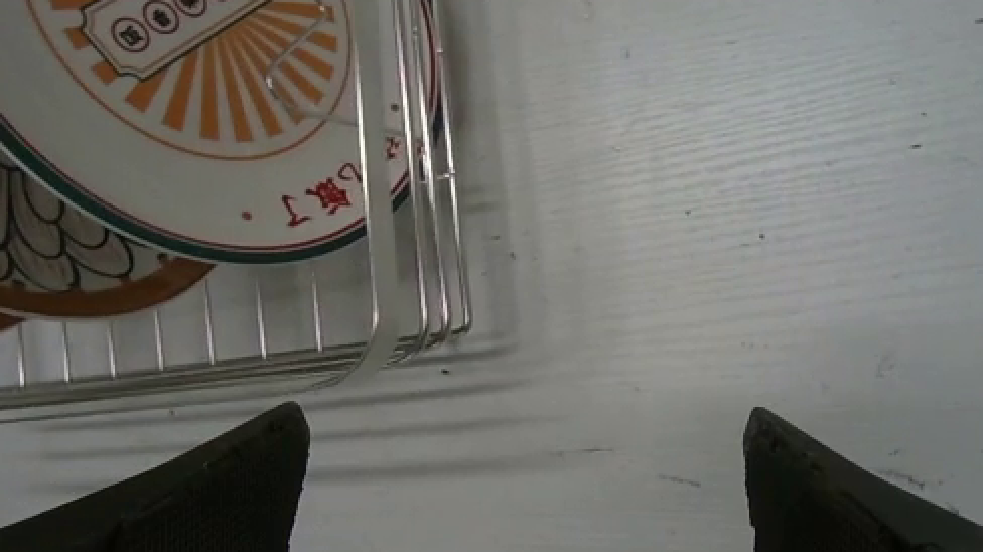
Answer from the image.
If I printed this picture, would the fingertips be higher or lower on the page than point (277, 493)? higher
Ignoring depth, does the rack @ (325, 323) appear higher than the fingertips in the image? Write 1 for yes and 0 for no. 1
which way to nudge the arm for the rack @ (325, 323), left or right left
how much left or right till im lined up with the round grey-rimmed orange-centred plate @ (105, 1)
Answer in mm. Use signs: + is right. -139
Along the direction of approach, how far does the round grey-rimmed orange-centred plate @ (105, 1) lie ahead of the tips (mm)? 158
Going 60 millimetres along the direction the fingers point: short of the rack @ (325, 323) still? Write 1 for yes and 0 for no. 1
